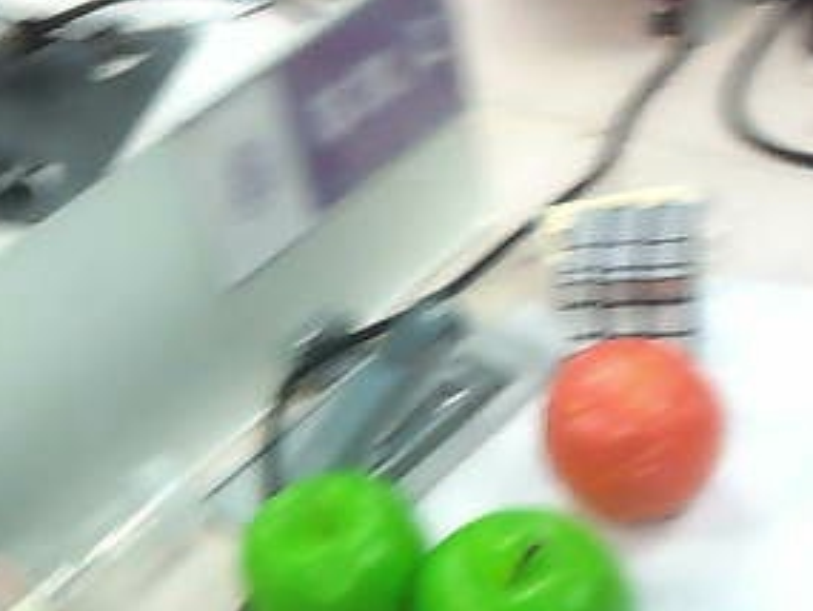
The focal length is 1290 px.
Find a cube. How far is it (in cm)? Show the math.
Pixel: (620, 264)
Edges: (545, 273), (701, 265)
Apparent size = √((701 − 545)² + (273 − 265)²) = 156 px
Actual size ≈ 7.0 cm
Depth = focal length × actual size ÷ apparent size = 1290 × 7.0 ÷ 156 = 57.9 cm
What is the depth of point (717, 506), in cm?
55.3
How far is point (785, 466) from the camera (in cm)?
56.0
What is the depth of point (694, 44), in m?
0.822
